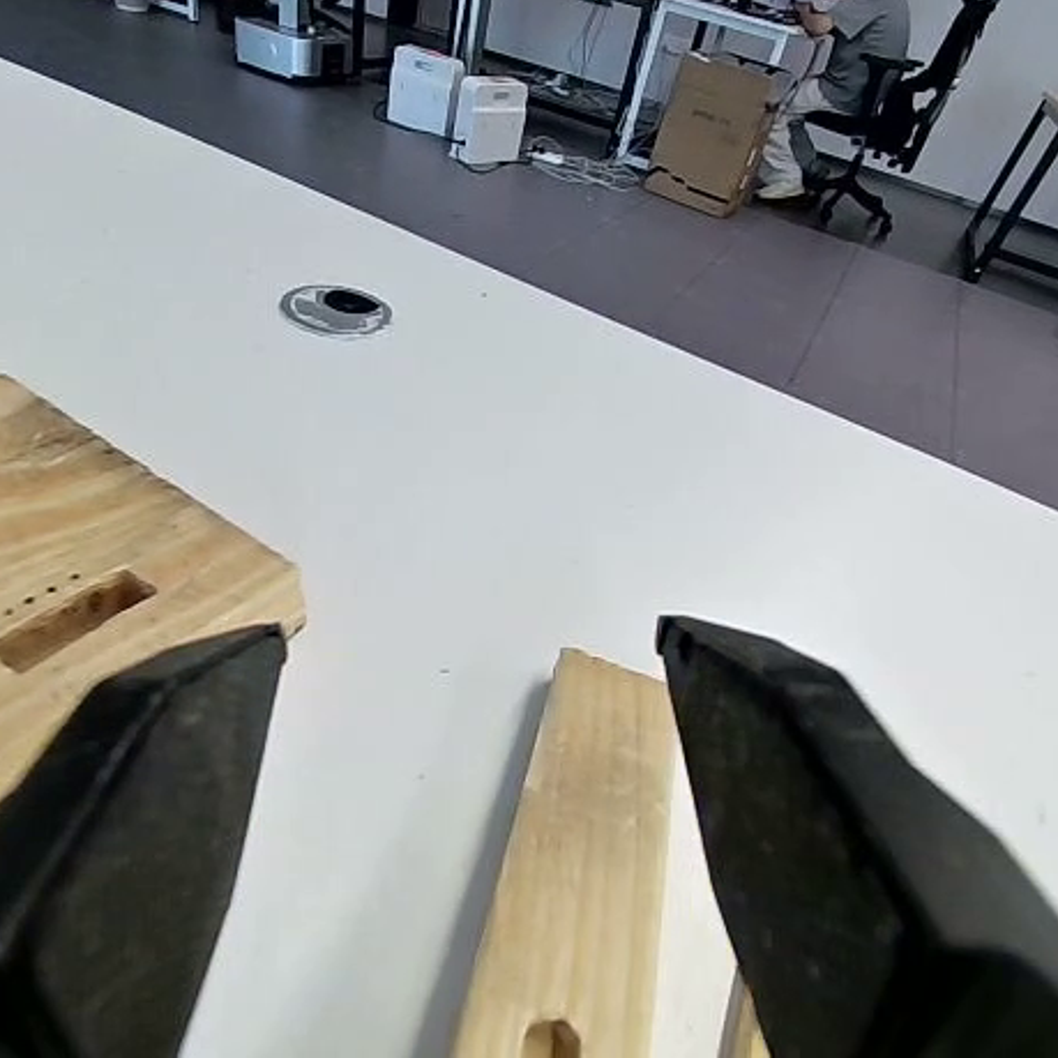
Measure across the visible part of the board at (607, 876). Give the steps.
Real size ≈ 3.2 cm
Edge pixels: (508, 852), (662, 890)
Apparent size = sqrt((662 - 508)^2 + (890 - 852)^2) = 159 px
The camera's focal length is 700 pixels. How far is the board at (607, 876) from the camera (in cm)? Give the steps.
Distance from the camera = focal length * real size / apparent size = 700 * 3.2 / 159 = 14.1 cm
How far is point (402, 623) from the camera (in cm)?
20.7
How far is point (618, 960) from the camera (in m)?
0.129
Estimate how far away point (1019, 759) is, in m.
0.211
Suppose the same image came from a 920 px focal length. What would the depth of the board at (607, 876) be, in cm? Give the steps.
Distance from the camera = focal length * real size / apparent size = 920 * 3.2 / 159 = 18.5 cm
